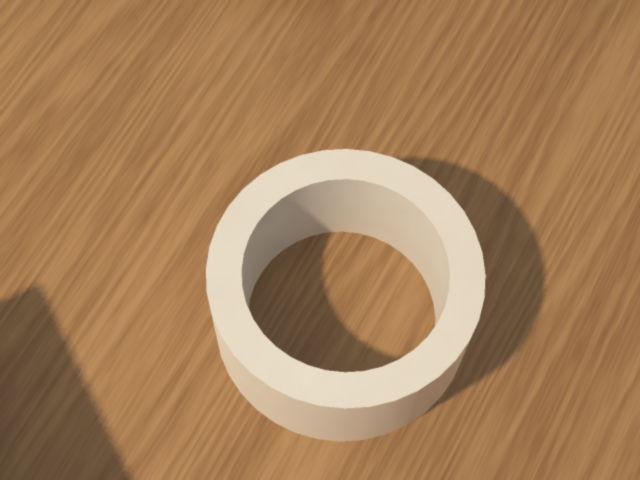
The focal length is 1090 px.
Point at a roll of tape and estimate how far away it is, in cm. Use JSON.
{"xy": [364, 209], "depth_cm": 43.5}
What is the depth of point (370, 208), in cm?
43.3
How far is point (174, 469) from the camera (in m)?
0.416
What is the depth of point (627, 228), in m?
0.460
